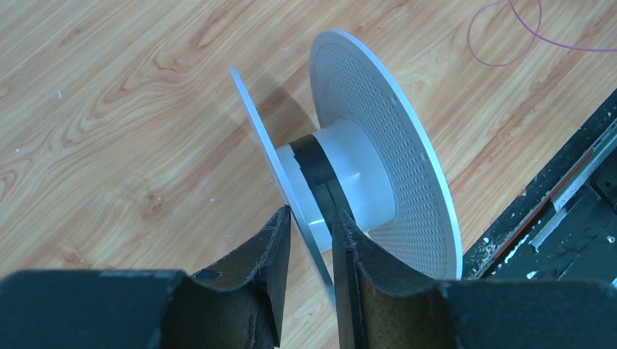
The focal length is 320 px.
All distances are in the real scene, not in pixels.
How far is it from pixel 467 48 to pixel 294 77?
0.20 meters

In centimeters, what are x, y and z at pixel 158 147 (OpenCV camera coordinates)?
(-15.4, -2.9, 30.9)

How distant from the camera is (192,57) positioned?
0.31 meters

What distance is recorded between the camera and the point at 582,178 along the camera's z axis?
370 millimetres

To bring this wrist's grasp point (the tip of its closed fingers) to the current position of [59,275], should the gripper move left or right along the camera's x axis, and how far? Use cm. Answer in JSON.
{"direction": "left", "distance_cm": 2.6}

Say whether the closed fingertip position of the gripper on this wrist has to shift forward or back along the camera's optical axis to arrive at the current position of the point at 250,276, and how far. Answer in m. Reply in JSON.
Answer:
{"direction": "back", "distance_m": 0.078}

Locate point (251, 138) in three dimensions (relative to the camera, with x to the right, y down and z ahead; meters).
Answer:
(-0.064, -0.040, 0.321)

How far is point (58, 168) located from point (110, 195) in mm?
53

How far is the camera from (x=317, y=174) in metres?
0.18

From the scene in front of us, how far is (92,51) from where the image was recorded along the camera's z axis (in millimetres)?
301

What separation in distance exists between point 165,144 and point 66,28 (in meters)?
0.14

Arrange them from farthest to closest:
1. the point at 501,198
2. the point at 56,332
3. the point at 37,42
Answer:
1. the point at 501,198
2. the point at 37,42
3. the point at 56,332

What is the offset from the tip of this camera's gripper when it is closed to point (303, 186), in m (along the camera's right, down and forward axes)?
(-0.005, -0.012, 0.030)

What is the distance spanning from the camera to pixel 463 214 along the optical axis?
0.35 metres

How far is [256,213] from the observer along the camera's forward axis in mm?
321

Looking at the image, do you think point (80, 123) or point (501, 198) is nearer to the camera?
point (80, 123)

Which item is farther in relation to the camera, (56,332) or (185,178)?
(185,178)

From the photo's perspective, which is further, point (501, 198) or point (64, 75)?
point (501, 198)

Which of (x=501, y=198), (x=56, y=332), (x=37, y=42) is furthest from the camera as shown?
(x=501, y=198)

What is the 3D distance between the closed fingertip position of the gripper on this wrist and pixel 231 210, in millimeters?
188

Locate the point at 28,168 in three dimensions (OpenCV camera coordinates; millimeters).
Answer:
(-269, -9, 294)

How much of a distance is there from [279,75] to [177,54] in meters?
0.10

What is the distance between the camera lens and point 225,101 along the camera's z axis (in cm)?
31.7

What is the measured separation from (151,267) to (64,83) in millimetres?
196

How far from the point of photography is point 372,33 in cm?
33.7

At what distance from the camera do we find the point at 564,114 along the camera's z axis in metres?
0.37

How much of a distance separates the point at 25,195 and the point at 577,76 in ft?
1.99
